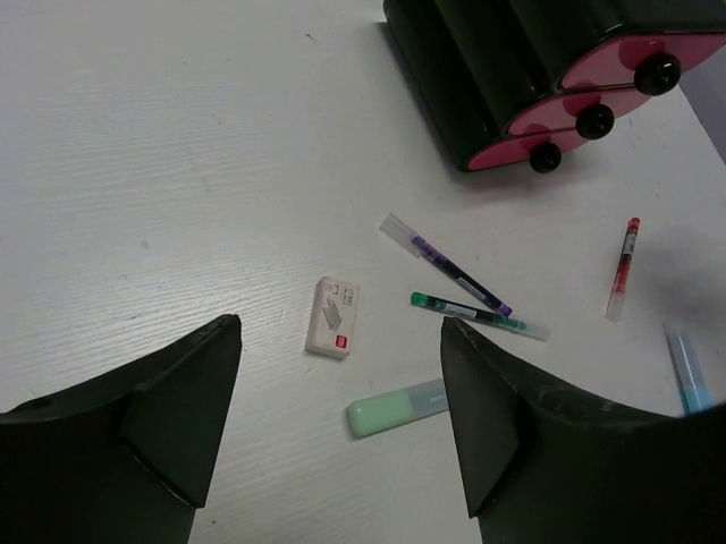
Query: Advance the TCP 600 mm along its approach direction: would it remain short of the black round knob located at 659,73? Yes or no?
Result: no
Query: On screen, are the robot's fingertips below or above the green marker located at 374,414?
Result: above
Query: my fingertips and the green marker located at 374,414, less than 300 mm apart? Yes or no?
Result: yes
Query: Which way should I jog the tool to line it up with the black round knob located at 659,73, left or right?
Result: right
